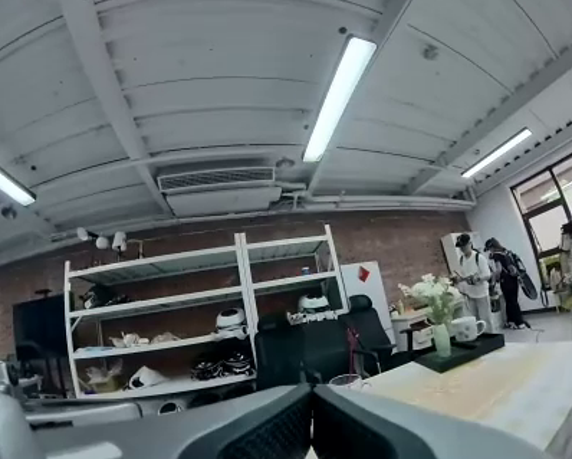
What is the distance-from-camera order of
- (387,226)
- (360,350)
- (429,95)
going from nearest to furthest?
1. (360,350)
2. (429,95)
3. (387,226)

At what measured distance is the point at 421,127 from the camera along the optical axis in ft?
7.53

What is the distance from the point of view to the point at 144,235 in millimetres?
2788

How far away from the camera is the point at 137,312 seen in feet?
7.50

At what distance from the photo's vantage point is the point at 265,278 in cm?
275.4

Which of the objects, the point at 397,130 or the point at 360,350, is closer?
the point at 360,350

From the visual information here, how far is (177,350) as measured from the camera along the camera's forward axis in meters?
2.20

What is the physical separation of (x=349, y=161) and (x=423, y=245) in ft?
6.59

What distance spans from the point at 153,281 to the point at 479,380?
3.10 m

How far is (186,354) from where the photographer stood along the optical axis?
2190 mm

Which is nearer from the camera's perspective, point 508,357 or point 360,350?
point 508,357

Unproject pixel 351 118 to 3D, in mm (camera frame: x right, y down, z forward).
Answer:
(653, -1190, 2191)

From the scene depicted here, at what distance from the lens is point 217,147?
231.6 cm

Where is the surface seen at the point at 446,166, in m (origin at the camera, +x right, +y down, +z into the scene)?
(2.301, -1.043, 2.736)

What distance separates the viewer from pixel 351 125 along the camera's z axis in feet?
7.47

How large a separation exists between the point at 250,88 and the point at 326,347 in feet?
7.63

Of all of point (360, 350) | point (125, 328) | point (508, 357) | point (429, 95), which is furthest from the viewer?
point (125, 328)

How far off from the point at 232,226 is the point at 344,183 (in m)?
1.80

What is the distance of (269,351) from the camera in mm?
1547

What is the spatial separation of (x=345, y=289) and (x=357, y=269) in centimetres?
29.9

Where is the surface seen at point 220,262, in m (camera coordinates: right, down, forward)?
(-0.799, 0.383, 2.603)

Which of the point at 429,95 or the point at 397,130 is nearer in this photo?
the point at 429,95

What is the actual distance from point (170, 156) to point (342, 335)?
2.35 meters
